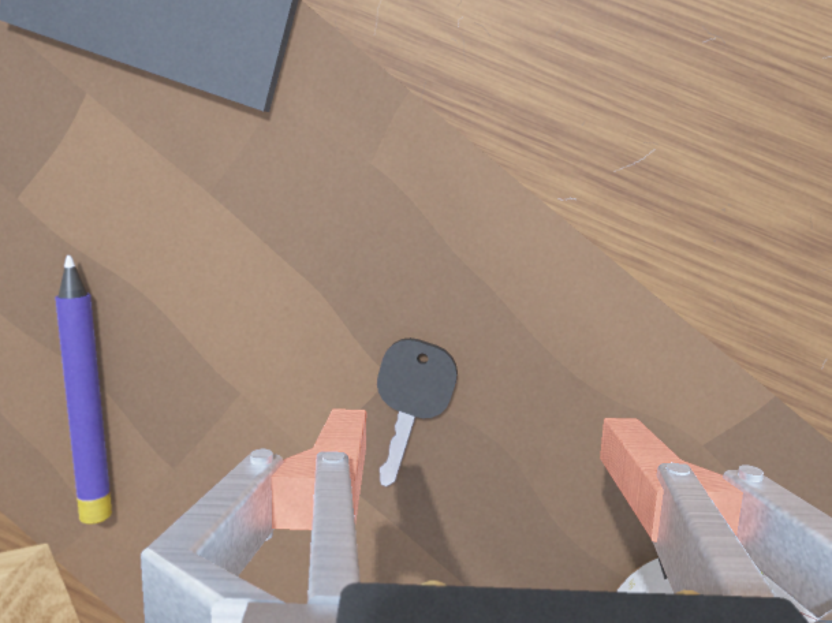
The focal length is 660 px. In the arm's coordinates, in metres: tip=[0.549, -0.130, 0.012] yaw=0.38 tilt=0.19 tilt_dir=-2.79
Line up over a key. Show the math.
Key: pixel (413, 391)
Spot straight below the gripper: (496, 369)
Offset right in the image ≈ -0.029 m
Offset up in the image ≈ -0.010 m
Image right, in the arm's axes = (cos(yaw), sin(yaw)) = (cos(0.38), sin(0.38)) = (0.929, 0.371)
Image up, in the arm's axes = (-sin(yaw), cos(yaw)) = (-0.371, 0.929)
Move = offset right × image right + offset up × image up = -0.029 × (0.929, 0.371) + (-0.010) × (-0.371, 0.929) = (-0.023, -0.020) m
Goal = tip + move = (0.549, -0.130) + (-0.023, -0.020) = (0.526, -0.150) m
Length of the move = √((-0.023)² + (-0.020)²) = 0.030 m
Lined up before moving (within 0.02 m)? 0.030 ≥ 0.02, so no
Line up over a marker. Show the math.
Marker: pixel (82, 396)
Spot straight below the gripper: (496, 369)
Offset right in the image ≈ -0.155 m
Offset up in the image ≈ -0.022 m
Image right, in the arm's axes = (cos(yaw), sin(yaw)) = (cos(0.38), sin(0.38)) = (0.929, 0.371)
Image up, in the arm's axes = (-sin(yaw), cos(yaw)) = (-0.371, 0.929)
Move = offset right × image right + offset up × image up = -0.155 × (0.929, 0.371) + (-0.022) × (-0.371, 0.929) = (-0.136, -0.078) m
Goal = tip + move = (0.549, -0.130) + (-0.136, -0.078) = (0.413, -0.208) m
Length of the move = √((-0.136)² + (-0.078)²) = 0.157 m
Lined up before moving (within 0.02 m)? 0.157 ≥ 0.02, so no
